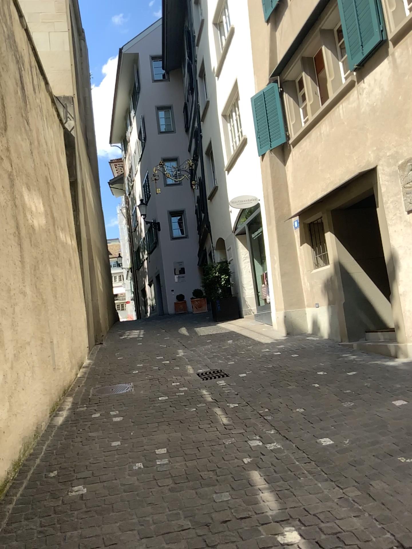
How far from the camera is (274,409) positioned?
4.40 metres

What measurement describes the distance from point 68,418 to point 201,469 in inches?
73.4

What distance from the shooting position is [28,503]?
2.88 m

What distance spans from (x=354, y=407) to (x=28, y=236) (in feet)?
11.4

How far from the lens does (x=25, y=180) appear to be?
183 inches

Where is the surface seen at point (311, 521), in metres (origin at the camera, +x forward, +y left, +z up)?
(2.51, -0.57, -1.36)

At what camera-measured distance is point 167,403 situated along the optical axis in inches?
191

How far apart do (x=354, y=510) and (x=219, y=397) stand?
2.51 meters

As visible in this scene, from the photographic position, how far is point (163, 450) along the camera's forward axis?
3.58 meters

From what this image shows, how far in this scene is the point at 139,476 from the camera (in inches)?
124

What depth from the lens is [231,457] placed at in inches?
134

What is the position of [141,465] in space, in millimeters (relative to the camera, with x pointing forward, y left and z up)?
(3328, 474, -1400)

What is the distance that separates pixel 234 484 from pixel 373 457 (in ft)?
3.35

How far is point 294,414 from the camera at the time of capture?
422cm

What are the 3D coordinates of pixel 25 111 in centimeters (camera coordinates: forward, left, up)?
(484, 192, 171)

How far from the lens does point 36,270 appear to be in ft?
15.4
